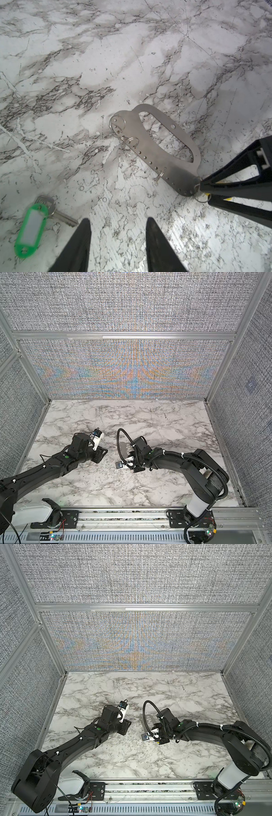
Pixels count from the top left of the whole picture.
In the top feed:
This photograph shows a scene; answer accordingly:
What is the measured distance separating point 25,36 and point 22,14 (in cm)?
4.7

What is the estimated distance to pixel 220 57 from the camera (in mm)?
346

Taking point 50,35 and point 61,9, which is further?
point 61,9

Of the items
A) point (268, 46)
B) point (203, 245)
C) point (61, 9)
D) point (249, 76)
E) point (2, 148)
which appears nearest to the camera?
point (2, 148)

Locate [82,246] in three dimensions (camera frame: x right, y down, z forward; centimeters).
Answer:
(-2.9, 5.4, 7.6)

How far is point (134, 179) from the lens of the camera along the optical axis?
0.202 meters

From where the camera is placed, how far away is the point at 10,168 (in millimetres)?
160

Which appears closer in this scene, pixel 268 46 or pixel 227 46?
pixel 227 46

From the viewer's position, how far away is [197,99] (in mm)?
284

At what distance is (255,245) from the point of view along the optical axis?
0.223 m

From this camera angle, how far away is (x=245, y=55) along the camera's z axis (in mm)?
374

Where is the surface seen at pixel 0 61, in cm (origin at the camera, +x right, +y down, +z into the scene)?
(-19.6, -10.1, 19.9)

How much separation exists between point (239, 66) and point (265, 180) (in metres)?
0.286

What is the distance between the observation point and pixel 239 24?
1.361ft

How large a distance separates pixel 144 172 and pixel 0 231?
6.79 inches

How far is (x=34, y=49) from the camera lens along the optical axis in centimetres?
22.2

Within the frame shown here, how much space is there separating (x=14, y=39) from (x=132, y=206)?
28.9 centimetres

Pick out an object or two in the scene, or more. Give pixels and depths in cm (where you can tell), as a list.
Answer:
- table (10,70): 19.9 cm
- keyring (160,175)
- green key (32,226): 14.7 cm
